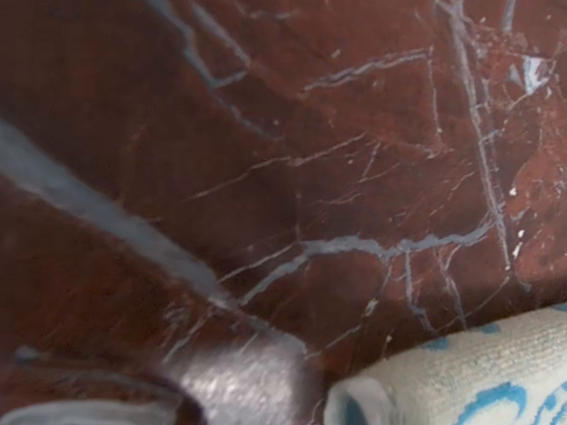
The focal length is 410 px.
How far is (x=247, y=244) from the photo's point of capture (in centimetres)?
9.2

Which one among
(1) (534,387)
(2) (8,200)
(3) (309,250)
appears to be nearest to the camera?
(2) (8,200)

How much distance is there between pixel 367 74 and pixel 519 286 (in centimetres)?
9.3

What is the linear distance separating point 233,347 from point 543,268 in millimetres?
114

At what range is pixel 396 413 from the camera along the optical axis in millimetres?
95

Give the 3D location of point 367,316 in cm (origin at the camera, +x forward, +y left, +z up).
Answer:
(11.1, -2.3, -2.7)

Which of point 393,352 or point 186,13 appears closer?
point 186,13

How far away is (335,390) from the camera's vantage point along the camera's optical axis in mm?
105

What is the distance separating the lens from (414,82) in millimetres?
100

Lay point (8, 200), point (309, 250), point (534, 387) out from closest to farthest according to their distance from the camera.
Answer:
point (8, 200), point (309, 250), point (534, 387)

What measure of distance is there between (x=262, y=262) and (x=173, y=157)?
29mm

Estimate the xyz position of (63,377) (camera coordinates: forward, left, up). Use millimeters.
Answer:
(83, 41, -30)

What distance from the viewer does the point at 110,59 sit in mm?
74

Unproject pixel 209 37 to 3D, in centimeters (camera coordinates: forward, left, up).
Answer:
(8.0, 1.3, 3.0)

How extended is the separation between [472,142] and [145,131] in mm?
85

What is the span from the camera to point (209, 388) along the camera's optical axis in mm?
96

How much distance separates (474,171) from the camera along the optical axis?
115 mm

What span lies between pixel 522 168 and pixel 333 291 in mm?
72

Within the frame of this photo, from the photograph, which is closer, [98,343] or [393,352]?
[98,343]

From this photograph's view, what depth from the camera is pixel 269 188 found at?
0.091m

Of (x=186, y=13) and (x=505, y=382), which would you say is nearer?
(x=186, y=13)

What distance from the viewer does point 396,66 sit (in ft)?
0.317

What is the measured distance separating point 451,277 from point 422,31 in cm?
6.6
